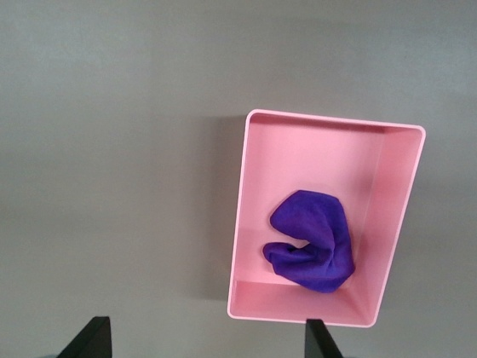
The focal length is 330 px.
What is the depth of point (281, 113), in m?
0.429
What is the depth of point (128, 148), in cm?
53.6
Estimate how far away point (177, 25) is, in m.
0.482
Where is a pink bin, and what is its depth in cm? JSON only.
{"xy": [361, 162], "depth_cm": 54.5}
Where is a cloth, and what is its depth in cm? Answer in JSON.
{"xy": [312, 216], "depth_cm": 55.8}
